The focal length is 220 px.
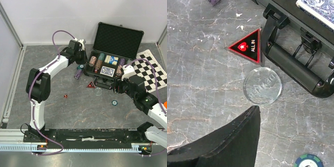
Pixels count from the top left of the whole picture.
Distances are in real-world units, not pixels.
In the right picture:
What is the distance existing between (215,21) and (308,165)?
279mm

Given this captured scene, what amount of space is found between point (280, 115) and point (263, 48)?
104 mm

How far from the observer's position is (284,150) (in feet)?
0.998

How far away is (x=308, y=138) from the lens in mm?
297

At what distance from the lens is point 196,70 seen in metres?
0.384

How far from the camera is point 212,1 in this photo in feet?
1.263

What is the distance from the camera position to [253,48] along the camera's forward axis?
1.155 feet

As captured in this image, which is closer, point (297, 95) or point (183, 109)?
point (297, 95)

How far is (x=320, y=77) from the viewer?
0.310 meters

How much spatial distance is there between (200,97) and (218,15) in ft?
0.473

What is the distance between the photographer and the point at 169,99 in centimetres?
38.6

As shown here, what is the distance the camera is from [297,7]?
0.293 meters

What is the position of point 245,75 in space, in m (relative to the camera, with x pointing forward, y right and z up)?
(0.353, -0.006, 0.012)

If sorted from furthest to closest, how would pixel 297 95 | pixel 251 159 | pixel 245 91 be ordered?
pixel 245 91 > pixel 297 95 > pixel 251 159

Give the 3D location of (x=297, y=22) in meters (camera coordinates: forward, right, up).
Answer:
(0.288, 0.063, 0.082)

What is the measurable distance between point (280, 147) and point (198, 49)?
211mm

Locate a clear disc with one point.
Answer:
(262,85)

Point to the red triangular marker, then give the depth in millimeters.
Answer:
(246, 46), 357 millimeters

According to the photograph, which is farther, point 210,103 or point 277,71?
point 210,103
